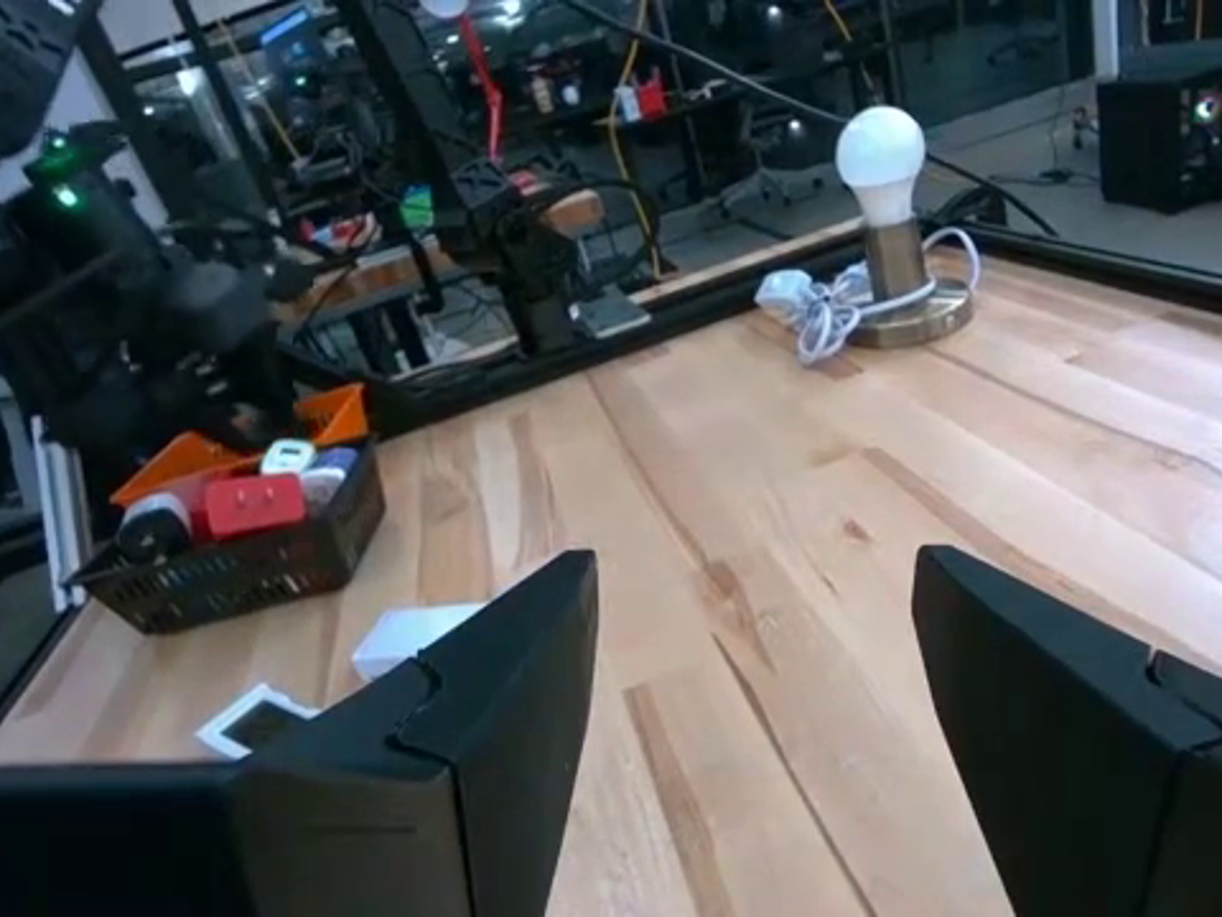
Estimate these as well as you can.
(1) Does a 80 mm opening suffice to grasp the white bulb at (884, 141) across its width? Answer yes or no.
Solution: yes
